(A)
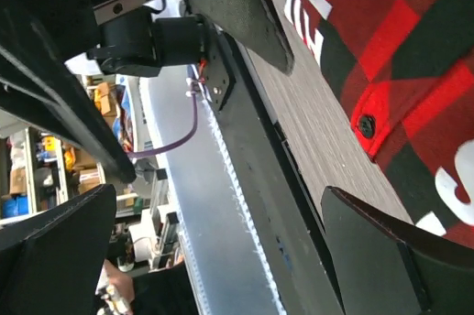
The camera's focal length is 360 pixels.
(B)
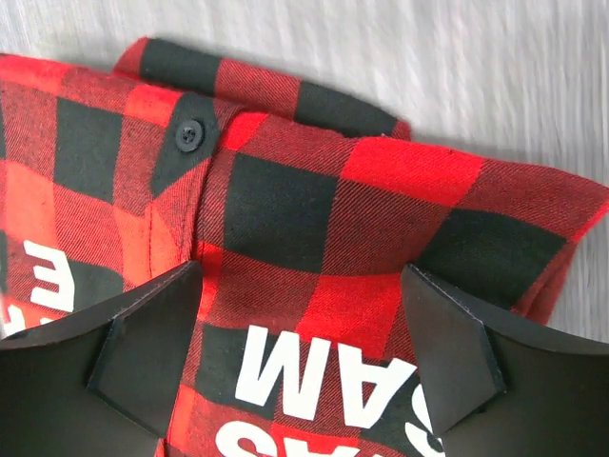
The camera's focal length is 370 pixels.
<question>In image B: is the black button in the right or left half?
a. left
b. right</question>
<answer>a</answer>
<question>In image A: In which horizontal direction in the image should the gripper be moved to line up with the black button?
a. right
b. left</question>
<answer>a</answer>
